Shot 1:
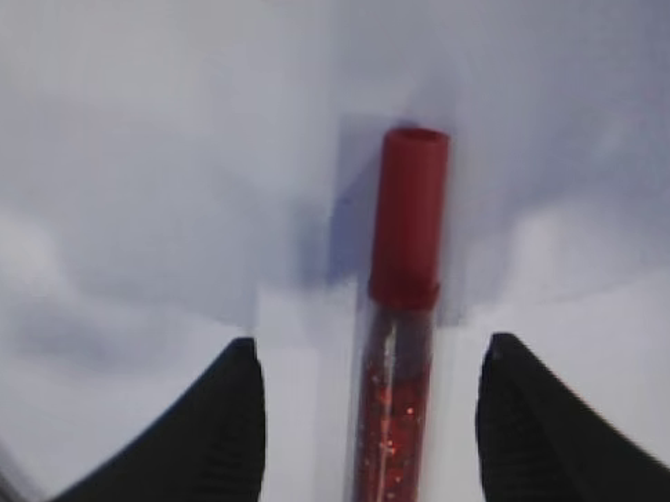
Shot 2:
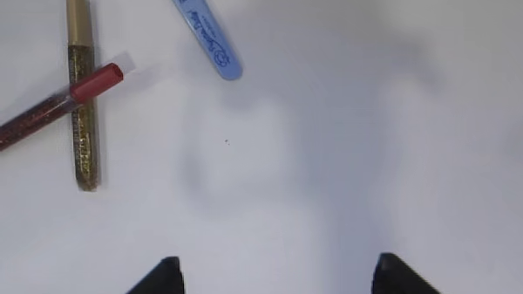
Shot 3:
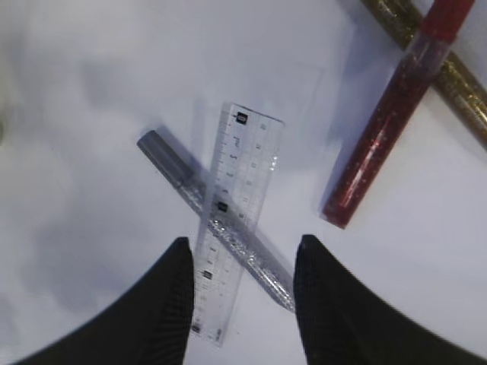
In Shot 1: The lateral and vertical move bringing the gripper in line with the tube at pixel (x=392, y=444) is 0.006m to the right and 0.028m down.
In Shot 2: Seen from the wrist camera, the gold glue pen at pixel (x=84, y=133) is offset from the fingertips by 0.127m to the left.
